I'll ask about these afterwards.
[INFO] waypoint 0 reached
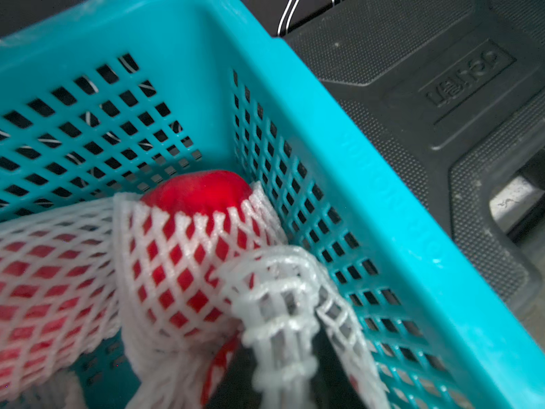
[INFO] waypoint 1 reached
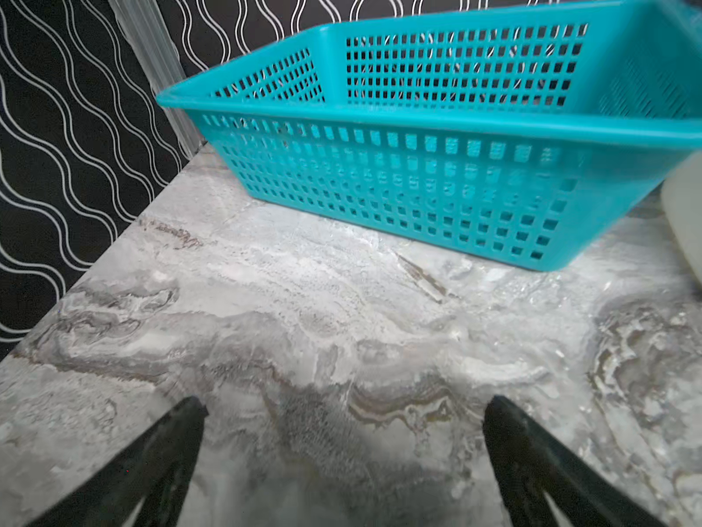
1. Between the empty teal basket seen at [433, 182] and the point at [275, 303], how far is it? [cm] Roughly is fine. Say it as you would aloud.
Thirteen centimetres
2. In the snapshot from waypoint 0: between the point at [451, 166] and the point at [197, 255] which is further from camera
The point at [451, 166]
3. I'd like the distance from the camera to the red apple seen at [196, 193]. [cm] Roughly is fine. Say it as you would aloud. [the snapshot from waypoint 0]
Thirteen centimetres
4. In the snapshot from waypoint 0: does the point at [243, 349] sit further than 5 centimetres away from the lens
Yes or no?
Yes
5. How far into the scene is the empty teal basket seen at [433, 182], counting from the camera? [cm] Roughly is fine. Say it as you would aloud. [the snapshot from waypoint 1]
Eighteen centimetres
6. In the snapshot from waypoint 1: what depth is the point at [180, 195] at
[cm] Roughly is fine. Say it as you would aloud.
Thirty-four centimetres
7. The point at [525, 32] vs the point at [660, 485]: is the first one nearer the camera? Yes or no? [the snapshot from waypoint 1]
No
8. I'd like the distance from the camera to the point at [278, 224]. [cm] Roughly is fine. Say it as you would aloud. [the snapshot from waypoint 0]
Fourteen centimetres
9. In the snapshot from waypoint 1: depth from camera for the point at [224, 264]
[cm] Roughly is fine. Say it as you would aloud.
Twenty-four centimetres
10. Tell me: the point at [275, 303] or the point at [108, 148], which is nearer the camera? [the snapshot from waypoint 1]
The point at [275, 303]
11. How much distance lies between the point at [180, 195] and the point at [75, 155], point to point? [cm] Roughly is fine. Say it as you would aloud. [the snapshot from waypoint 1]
Nine centimetres
